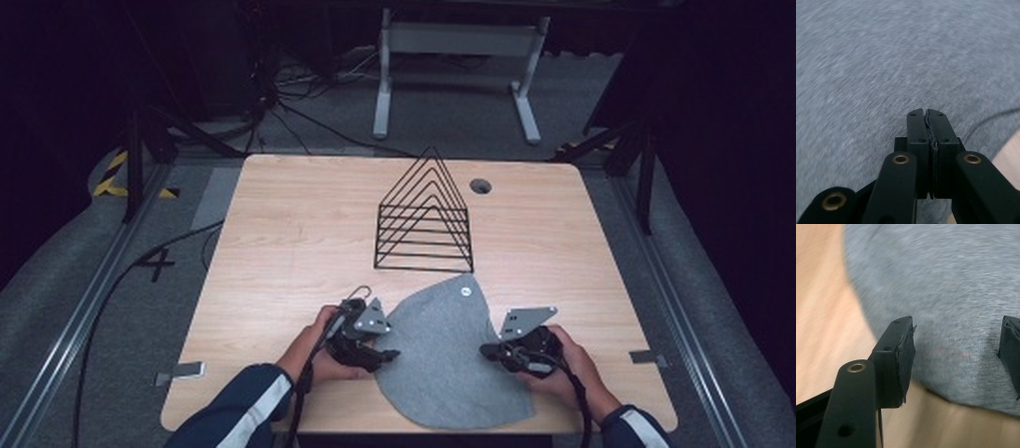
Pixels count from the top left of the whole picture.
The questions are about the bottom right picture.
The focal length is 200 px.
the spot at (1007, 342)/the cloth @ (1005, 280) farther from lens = the cloth @ (1005, 280)
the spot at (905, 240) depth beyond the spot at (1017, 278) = 2.3 centimeters
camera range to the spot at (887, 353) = 7.3 centimeters
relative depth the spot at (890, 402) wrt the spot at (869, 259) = -5.2 centimeters
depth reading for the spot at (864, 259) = 13.3 centimeters
